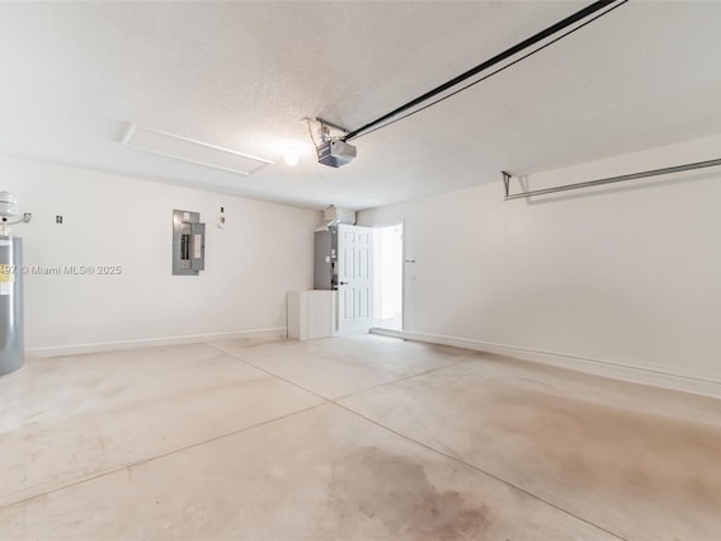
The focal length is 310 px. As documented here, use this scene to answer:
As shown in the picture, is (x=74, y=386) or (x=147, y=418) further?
(x=74, y=386)

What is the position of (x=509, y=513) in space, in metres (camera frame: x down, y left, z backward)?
(1.16, -0.71, -1.45)

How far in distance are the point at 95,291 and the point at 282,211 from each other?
3.25 m

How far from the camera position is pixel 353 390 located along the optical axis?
301 cm

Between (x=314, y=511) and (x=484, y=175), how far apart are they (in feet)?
14.4

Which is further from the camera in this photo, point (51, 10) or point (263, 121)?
point (263, 121)

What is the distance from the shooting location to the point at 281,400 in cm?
274

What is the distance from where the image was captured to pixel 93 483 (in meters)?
1.63

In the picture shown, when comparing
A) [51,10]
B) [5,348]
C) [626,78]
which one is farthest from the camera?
[5,348]

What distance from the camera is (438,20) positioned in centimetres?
172

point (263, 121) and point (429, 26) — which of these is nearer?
point (429, 26)

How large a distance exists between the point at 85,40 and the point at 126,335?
4033 millimetres

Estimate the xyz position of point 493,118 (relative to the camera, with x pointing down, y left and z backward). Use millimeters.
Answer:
(-1396, -1222, -2799)

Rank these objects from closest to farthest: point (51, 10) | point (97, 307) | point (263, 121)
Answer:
point (51, 10) → point (263, 121) → point (97, 307)

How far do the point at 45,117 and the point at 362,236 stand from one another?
4.77 m

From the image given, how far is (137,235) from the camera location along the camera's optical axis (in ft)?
15.5

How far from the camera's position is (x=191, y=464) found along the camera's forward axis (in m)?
1.80

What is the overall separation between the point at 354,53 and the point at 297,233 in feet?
15.6

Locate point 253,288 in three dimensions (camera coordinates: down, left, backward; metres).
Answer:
(0.35, 2.06, -5.89)

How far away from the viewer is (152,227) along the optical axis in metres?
4.85

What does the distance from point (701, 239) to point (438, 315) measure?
329cm

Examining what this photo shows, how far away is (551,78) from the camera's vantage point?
87.4 inches

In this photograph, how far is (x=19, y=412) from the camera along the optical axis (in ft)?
8.07
